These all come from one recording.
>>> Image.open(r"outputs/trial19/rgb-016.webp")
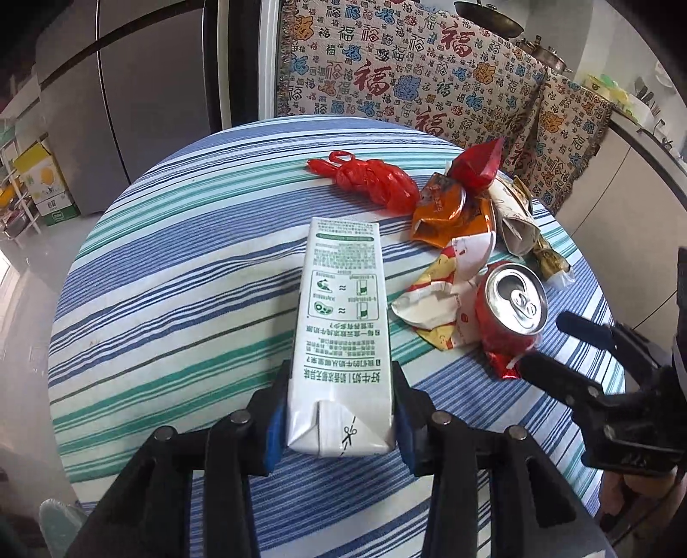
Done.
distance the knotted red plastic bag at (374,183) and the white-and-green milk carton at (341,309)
6.0 inches.
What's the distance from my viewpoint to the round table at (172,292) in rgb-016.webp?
6.3 inches.
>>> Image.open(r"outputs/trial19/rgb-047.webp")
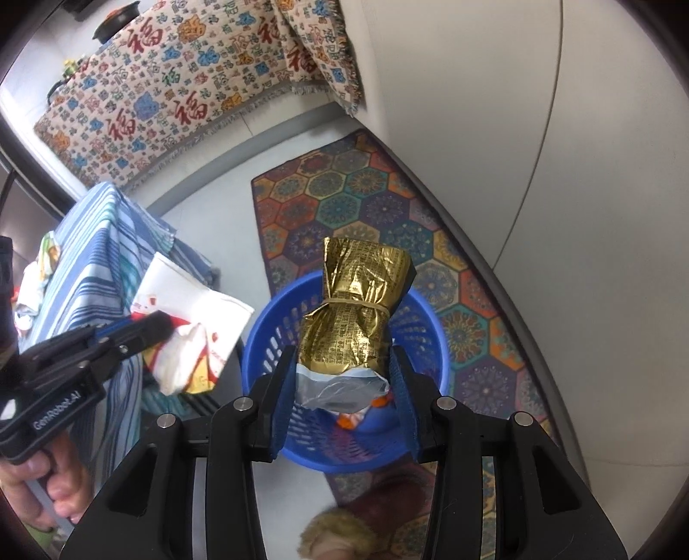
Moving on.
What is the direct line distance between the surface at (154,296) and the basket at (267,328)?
8.5 inches.
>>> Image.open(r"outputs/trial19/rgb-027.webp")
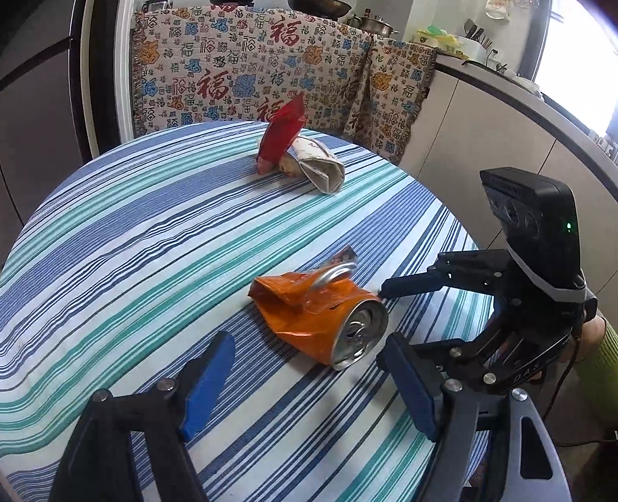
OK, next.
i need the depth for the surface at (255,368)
5.8 inches.
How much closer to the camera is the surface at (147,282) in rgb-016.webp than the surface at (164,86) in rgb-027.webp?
17.5 inches.
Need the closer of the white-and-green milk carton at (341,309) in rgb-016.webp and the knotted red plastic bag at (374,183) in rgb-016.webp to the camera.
The white-and-green milk carton.
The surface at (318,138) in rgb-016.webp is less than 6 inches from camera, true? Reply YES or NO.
NO.
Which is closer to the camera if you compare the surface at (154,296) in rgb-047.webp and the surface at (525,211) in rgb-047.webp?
The surface at (154,296) in rgb-047.webp.
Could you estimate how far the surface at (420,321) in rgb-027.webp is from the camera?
7.9 inches.
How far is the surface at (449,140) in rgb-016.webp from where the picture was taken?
31.9 inches.
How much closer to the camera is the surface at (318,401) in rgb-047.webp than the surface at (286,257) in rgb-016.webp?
3.4 inches.
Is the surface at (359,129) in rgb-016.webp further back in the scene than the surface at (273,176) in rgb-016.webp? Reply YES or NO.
YES.
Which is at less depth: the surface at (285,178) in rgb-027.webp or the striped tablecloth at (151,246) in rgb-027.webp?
The striped tablecloth at (151,246) in rgb-027.webp.
